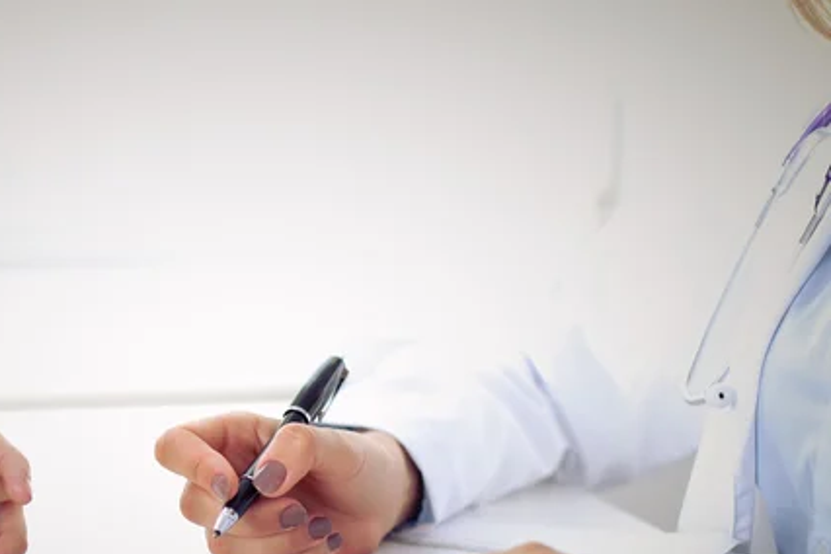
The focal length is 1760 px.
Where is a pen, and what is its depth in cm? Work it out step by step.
Pixel: (293, 414)
Opposite edges: (213, 533), (342, 359)
Span in pixels = √((342 − 213)² + (533 − 359)²) = 217 px
Physical span ≈ 12.3 cm
Distance from the camera = focal length × physical span / span in pixels = 1760 × 12.3 / 217 = 99.8 cm
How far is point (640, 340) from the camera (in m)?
1.199
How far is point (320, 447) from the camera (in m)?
0.929
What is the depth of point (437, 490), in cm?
103.3
